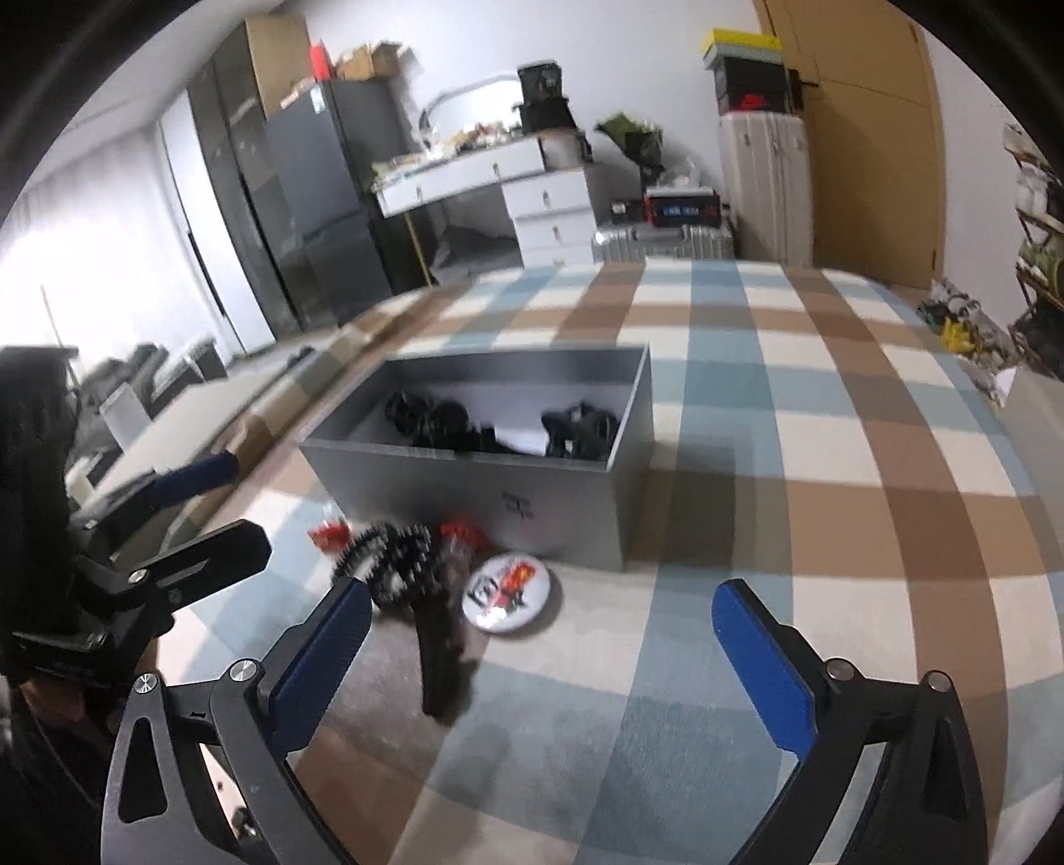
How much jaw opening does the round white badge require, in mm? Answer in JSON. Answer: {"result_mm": 42}
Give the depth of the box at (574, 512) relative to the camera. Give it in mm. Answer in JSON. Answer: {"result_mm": 158}
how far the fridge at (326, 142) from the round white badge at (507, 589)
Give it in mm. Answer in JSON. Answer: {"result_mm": 2100}
